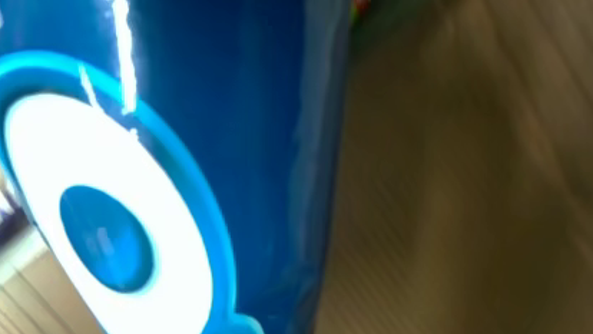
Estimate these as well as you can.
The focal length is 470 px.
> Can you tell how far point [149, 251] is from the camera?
~4.6 centimetres
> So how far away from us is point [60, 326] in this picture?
~22.5 centimetres
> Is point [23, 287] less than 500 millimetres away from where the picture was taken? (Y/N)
Y
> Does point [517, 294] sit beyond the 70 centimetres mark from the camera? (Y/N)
N
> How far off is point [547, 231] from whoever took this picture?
~29.7 centimetres
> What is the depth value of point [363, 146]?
~26.0 centimetres
